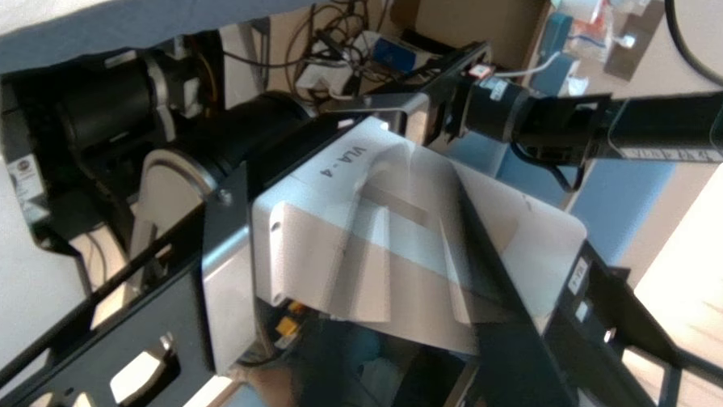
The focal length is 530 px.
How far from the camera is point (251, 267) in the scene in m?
0.446

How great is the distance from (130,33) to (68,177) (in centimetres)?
51.8

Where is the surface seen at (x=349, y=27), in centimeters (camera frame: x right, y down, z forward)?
(-3.6, -50.4, 149.6)

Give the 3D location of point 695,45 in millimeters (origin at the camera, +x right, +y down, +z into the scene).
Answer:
(921, -435, 1428)

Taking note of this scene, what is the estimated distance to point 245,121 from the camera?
55.9cm

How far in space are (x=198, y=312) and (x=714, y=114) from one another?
0.527 metres

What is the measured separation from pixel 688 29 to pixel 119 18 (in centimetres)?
159.9

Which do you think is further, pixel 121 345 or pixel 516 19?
pixel 516 19

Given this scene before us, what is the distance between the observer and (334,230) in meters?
0.440

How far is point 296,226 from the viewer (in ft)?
1.511

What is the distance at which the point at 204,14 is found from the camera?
0.306 meters

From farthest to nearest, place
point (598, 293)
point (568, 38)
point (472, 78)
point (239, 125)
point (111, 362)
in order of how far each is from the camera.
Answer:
point (568, 38) > point (472, 78) > point (239, 125) > point (598, 293) > point (111, 362)

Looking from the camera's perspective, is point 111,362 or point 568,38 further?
point 568,38

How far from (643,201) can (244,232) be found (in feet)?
5.357

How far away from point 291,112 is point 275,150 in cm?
9.8

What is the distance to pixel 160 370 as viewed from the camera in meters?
0.428

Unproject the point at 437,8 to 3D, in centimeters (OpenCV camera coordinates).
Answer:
(22.3, -57.6, 153.7)

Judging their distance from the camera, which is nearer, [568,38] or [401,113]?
[401,113]

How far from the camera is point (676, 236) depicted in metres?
1.722

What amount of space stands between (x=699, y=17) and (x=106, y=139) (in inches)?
59.29

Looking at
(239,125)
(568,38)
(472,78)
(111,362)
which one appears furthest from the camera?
(568,38)

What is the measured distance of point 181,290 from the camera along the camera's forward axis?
0.387 metres

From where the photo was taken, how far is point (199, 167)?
502 millimetres
